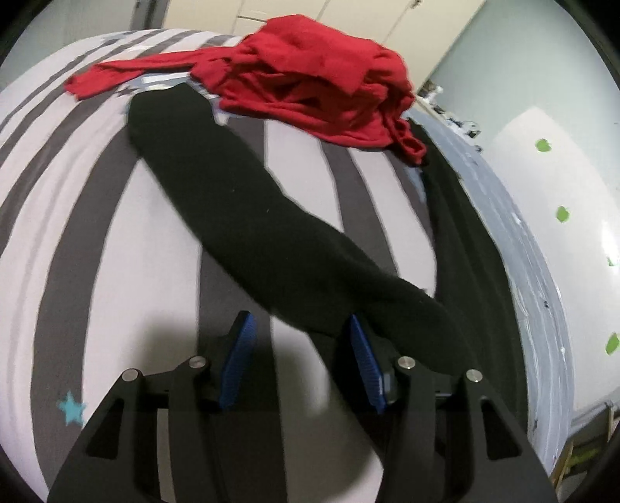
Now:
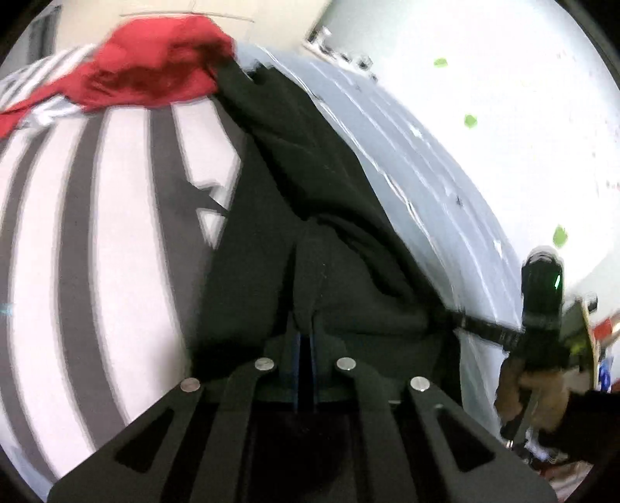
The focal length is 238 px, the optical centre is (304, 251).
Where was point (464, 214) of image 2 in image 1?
[549, 317]
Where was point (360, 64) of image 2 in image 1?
[470, 132]
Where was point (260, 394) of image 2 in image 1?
on the gripper
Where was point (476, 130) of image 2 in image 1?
[566, 225]
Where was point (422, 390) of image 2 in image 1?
on the gripper
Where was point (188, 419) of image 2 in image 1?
on the gripper
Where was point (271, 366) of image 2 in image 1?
on the gripper
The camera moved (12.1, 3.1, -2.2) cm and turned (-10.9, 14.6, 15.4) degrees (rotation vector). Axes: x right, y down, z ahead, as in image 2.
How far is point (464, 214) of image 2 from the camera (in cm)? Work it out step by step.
Match in image 1: (549, 317)
Lens distortion: too large to triangulate
Depth by eye ≈ 54.4 cm
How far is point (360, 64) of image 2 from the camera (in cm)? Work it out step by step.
Match in image 1: (470, 132)
Lens distortion: too large to triangulate
Depth by eye ≈ 95.7 cm
